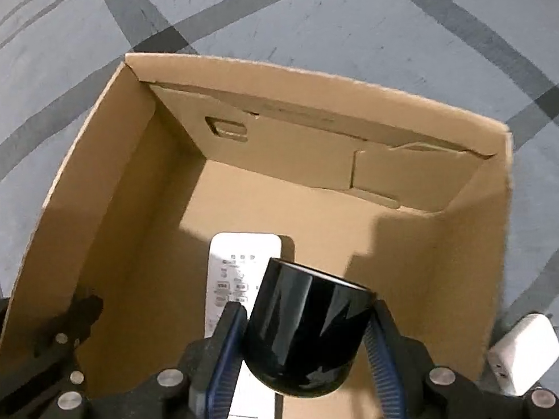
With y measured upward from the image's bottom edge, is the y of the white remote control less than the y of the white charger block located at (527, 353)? No.
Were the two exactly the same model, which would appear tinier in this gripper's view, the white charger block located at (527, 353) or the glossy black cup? The white charger block.
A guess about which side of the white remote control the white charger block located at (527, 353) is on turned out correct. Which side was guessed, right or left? Right.
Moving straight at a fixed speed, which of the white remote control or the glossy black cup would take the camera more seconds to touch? The white remote control.
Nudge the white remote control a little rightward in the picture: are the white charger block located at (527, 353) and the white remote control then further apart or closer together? Closer together.
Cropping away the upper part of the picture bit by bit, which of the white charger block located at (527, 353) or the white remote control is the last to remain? The white charger block.
